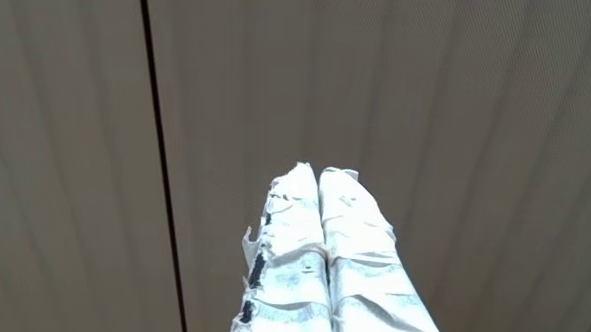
depth at the spot at x=246, y=96 (centimeters): 40.7
depth reading for the spot at x=574, y=122 (centimeters): 42.4
depth at the spot at x=231, y=262 (centimeters): 51.0
